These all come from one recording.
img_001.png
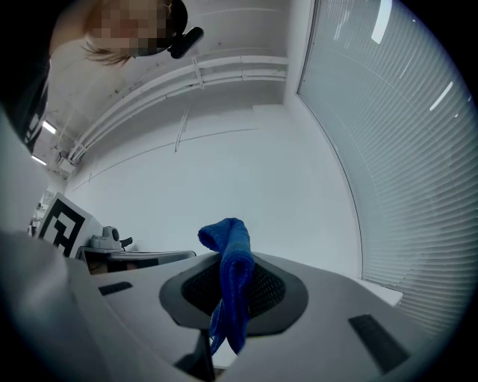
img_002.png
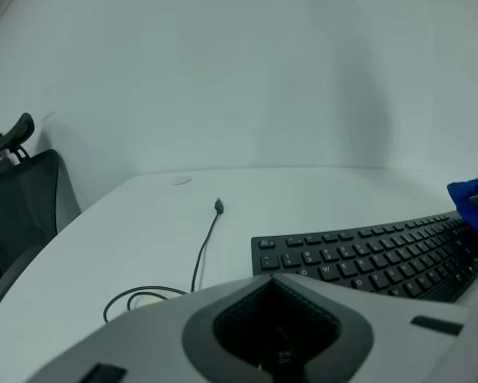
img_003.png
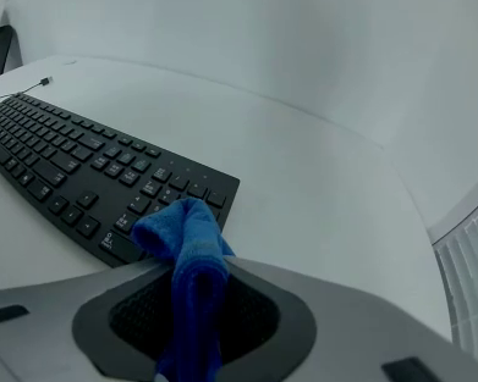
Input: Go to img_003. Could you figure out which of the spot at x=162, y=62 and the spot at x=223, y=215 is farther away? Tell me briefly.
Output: The spot at x=162, y=62, it's more distant.
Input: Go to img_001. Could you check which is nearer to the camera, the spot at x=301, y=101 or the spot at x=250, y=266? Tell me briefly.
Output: The closer one is the spot at x=250, y=266.
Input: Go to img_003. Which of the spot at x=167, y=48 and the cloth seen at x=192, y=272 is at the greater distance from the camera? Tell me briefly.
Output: Probably the spot at x=167, y=48.
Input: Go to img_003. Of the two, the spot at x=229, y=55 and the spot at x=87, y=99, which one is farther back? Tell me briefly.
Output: I'd go with the spot at x=229, y=55.
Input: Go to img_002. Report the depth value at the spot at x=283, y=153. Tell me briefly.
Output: Close to 44.8 cm.
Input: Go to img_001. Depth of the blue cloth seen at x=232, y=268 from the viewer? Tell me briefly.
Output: Roughly 7.4 cm from the viewpoint.
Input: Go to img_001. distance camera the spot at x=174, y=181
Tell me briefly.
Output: Close to 91.3 cm.
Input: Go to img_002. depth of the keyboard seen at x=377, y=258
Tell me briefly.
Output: That's 10.2 cm.
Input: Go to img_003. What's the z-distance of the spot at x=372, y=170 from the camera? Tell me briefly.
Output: It's 34.8 cm away.
